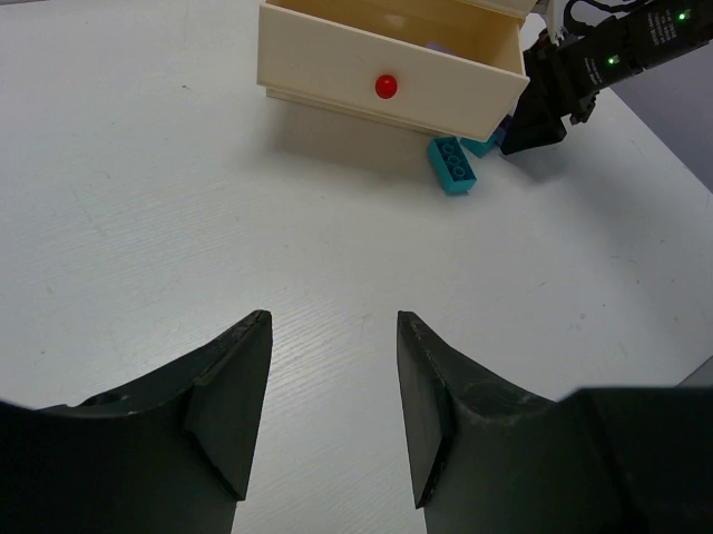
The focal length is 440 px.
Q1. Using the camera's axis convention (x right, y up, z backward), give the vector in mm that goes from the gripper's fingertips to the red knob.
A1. (39, 175, -222)

